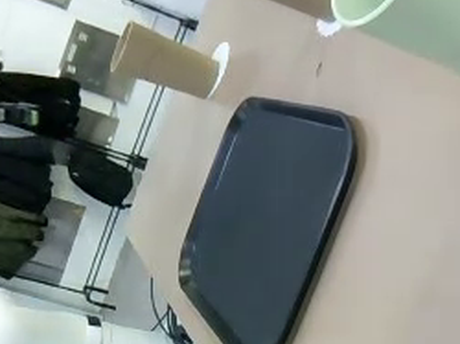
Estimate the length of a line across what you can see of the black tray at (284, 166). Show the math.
Real size ≈ 26.2 cm
Opposite edges: (219, 335), (308, 107)
Size in the image = √((308 − 219)² + (335 − 107)²) = 245 px
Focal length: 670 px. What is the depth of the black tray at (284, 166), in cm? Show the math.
Distance = focal length × real size ÷ size in the image = 670 × 26.2 ÷ 245 = 71.6 cm
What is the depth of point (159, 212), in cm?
110.6
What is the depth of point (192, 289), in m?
0.846
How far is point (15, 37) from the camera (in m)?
4.029
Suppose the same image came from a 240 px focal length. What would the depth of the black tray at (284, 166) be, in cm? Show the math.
Distance = focal length × real size ÷ size in the image = 240 × 26.2 ÷ 245 = 25.7 cm
